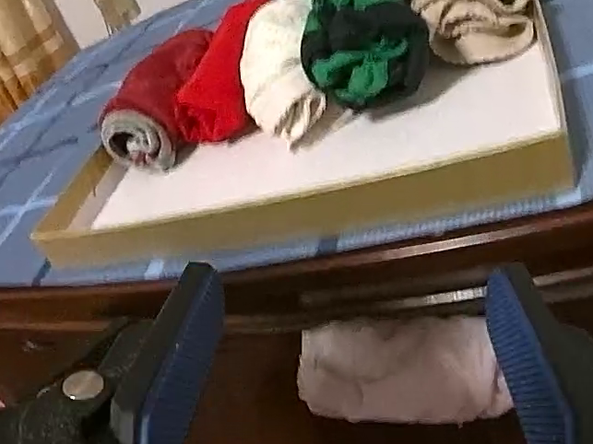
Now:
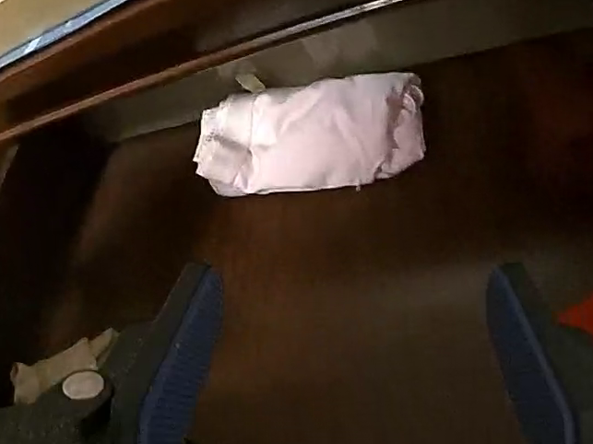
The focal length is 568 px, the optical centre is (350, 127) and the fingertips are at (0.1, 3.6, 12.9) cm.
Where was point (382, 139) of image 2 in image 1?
[486, 383]
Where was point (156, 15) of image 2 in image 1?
[304, 278]
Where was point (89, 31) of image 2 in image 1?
[226, 278]
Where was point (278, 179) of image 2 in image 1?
[382, 411]
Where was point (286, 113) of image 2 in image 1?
[391, 349]
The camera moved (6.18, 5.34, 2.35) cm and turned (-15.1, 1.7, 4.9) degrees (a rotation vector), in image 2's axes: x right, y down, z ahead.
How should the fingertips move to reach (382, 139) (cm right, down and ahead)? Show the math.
In image 1: (486, 383)
Lens distortion: too large to triangulate
Depth ≈ 30.7 cm
Right of the camera = (x - centre x) · depth / focal length = (382 - 350) · 30.7 / 568 = 1.7 cm
Down from the camera = (y - centre y) · depth / focal length = (139 - 127) · 30.7 / 568 = 0.6 cm
Offset = (right, down, depth) - fingertips = (1.7, 0.6, 30.7) - (0.1, 3.6, 12.9) = (1.6, -3.0, 17.8) cm
Would closing now pinch that exact spot? no
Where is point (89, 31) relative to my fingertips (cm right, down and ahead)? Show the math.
In image 1: (226, 278)
Lens distortion: too large to triangulate
Depth ≈ 25.1 cm
Right of the camera ≈ -12.6 cm
Down from the camera ≈ -4.6 cm
Offset = (right, down, depth) - fingertips = (-12.6, -4.6, 25.1) - (0.1, 3.6, 12.9) = (-12.7, -8.2, 12.2) cm
Would closing now pinch that exact spot? no
